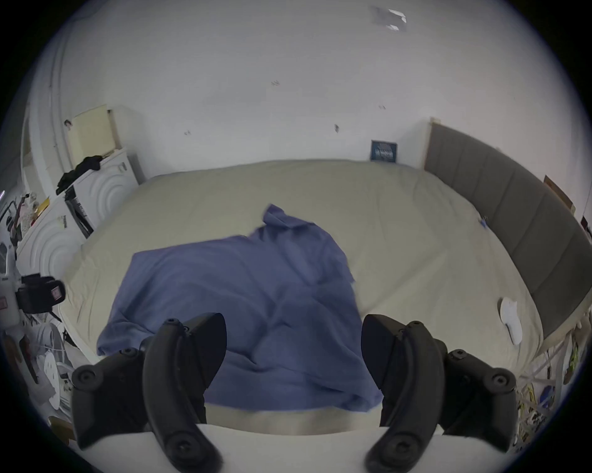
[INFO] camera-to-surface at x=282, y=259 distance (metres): 0.403
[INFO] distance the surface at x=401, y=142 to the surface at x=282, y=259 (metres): 1.071
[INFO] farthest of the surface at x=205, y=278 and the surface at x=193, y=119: surface at x=193, y=119
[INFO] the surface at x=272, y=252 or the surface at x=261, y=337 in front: surface at x=261, y=337
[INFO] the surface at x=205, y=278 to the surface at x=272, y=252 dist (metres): 0.172
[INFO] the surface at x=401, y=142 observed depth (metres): 0.892
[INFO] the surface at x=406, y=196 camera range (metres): 0.589
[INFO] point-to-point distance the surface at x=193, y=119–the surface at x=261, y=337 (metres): 1.274
